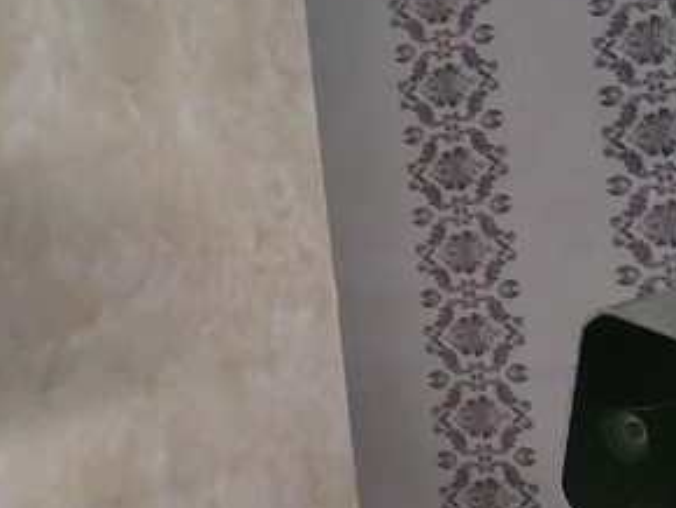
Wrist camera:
**Measure how far the point at [80, 3] and the point at [616, 346] are from each other.
(A) 29.9 centimeters (B) 65.2 centimeters**
A

**Check: the point at [441, 31] nearer than 52 centimeters to camera?
(A) Yes (B) No**
B

**Quick check: how far is the point at [651, 478] from the point at [609, 394] in cm?**
1.5 centimeters.

**Work out how far the point at [544, 199] is from the point at [441, 31].
(A) 6.9 centimeters (B) 14.1 centimeters**
B

**How much distance separates the camera from the point at [544, 199]?
(A) 66.6 centimeters (B) 20.2 centimeters (C) 36.7 centimeters (D) 11.1 centimeters**
A

**Give the range difference of the point at [57, 266] relative to the point at [616, 346].
(A) 4.1 centimeters (B) 6.8 centimeters (C) 11.3 centimeters (D) 18.6 centimeters**
D

**Depth estimate for the point at [651, 478], please.
(A) 8.9 centimeters (B) 15.8 centimeters**
B

**Which is the more faraway one, the point at [609, 394] or the point at [80, 3]?
(A) the point at [80, 3] (B) the point at [609, 394]**
A

